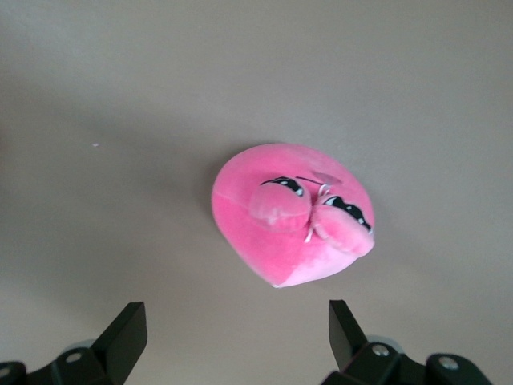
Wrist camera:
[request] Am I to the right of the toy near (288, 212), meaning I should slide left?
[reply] no
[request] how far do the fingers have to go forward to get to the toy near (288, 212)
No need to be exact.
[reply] About 8 centimeters, forward only.
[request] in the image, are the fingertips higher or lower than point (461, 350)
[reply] In the image, the fingertips appear higher than point (461, 350).
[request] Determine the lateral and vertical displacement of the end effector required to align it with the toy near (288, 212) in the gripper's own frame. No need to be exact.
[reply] Move the gripper 3 centimeters to the right and 4 centimeters up.
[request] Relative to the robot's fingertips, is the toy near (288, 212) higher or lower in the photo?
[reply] The toy near (288, 212) is higher in the photo.
